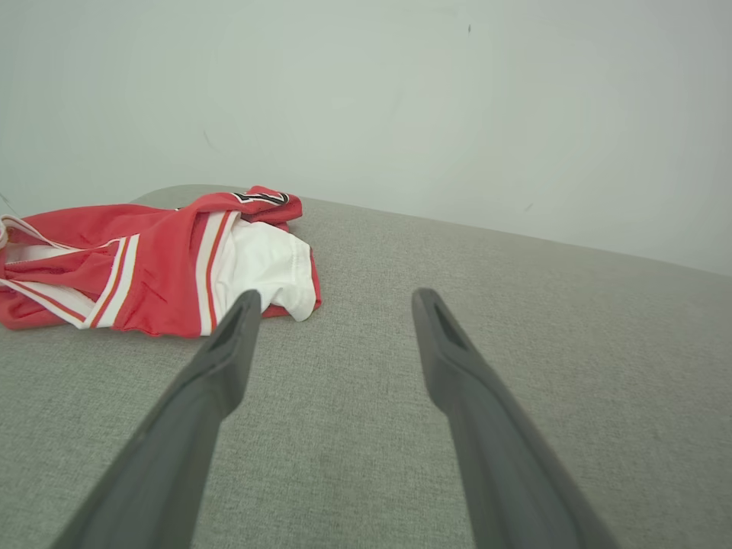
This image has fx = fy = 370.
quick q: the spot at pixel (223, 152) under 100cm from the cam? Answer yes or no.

Yes

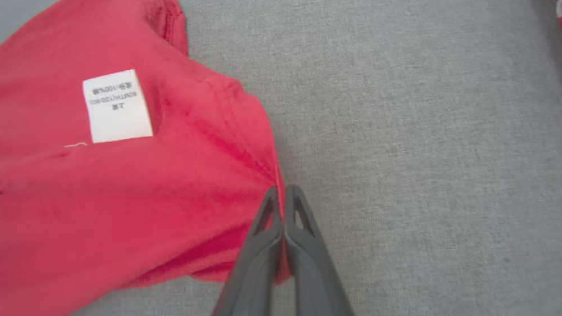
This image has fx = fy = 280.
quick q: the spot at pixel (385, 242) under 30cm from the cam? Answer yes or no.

Yes

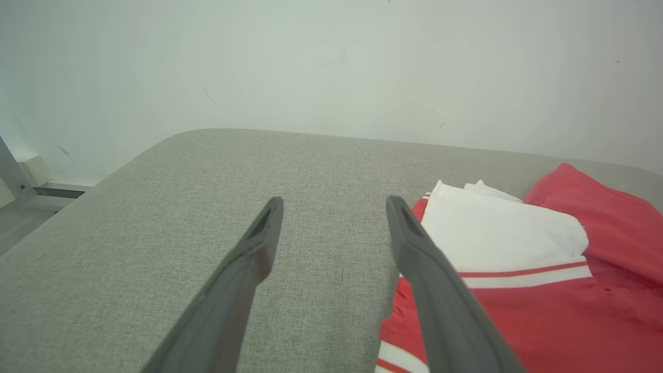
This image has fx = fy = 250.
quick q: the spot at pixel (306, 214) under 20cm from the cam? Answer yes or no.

No

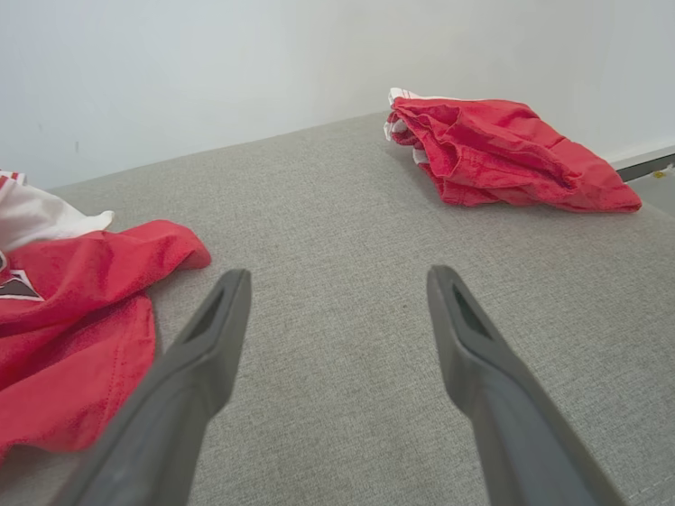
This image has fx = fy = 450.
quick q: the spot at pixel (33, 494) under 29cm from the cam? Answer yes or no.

Yes

